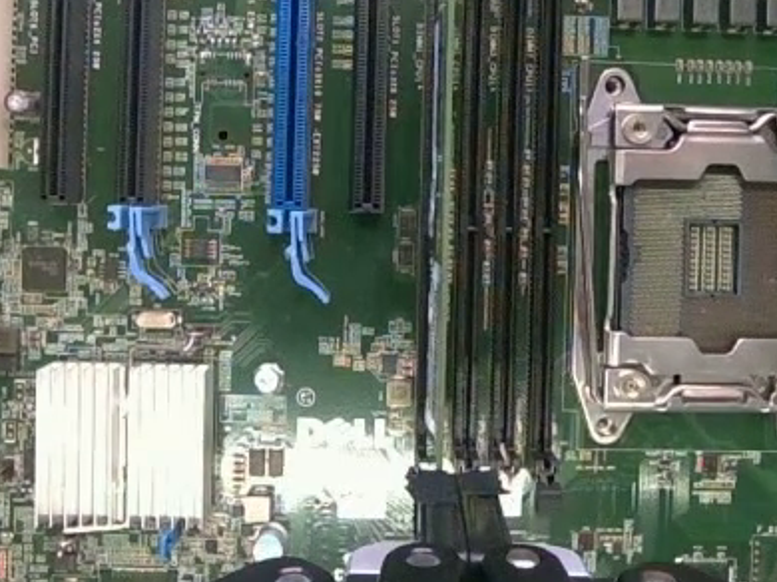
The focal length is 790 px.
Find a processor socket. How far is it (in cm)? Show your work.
Location: (712, 256)
Endpoints: (716, 410), (719, 107)
Size in the image = sqrt((719 - 716)^2 + (410 - 107)^2) = 303 px
Actual size: about 8.4 cm
Depth = focal length * actual size / size in the image = 790 * 8.4 / 303 = 21.9 cm
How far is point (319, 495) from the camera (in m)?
0.218
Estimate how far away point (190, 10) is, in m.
0.217
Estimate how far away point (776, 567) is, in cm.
22.3
